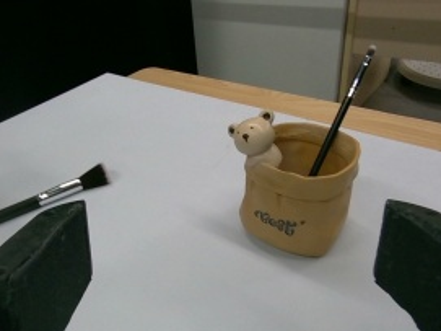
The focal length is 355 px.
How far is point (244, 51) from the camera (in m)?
1.590
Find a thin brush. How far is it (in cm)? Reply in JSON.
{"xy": [344, 102], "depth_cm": 25.1}
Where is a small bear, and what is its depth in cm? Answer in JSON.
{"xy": [251, 142], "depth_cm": 22.9}
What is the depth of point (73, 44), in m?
1.356
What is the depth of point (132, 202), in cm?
34.7
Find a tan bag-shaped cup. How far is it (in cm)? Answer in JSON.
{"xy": [297, 199], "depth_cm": 23.4}
